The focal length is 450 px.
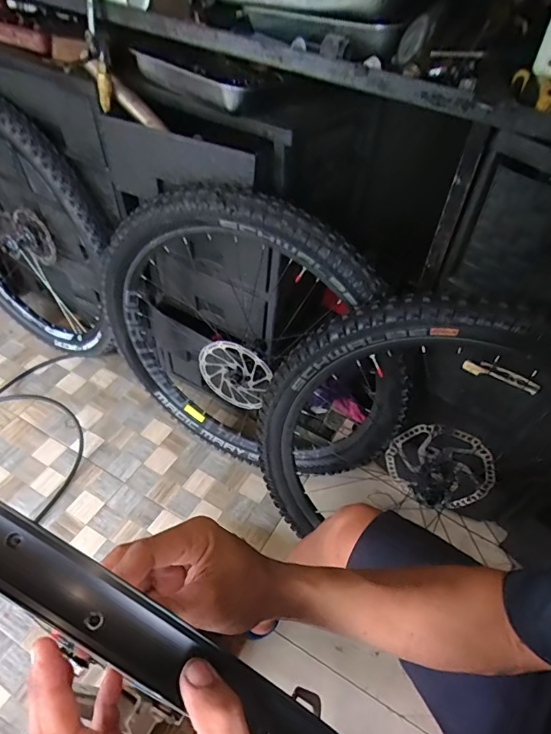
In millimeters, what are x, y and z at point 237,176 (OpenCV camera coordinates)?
(-61, -302, 768)

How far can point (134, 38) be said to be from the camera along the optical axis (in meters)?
0.796

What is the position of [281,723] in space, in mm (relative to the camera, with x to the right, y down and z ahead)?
(4, 214, 247)

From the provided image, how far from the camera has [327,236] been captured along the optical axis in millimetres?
715

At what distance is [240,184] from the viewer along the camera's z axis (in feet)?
2.538

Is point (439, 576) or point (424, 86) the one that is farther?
point (424, 86)

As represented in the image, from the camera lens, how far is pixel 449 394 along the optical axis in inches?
32.06

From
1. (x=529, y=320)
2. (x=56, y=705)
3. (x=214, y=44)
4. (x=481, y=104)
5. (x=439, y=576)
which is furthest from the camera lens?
(x=214, y=44)

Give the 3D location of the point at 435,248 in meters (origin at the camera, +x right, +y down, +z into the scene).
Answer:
(0.254, -0.183, 0.732)

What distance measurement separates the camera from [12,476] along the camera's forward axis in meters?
1.163

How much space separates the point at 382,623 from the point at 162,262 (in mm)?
925

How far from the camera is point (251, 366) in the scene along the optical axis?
0.925 meters

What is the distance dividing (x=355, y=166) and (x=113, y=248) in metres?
0.549

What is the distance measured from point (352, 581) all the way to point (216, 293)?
0.807 m

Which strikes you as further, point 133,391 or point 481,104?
point 133,391

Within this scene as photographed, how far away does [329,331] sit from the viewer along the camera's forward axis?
2.363 ft

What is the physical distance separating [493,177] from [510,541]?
0.781 metres

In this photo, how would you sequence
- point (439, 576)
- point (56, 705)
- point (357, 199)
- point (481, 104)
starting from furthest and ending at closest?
point (357, 199)
point (481, 104)
point (439, 576)
point (56, 705)

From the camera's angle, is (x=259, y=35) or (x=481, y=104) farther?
(x=259, y=35)

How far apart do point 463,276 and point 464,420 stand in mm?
283

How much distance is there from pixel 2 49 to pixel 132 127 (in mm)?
382

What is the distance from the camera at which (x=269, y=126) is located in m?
0.755

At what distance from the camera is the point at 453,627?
350 millimetres
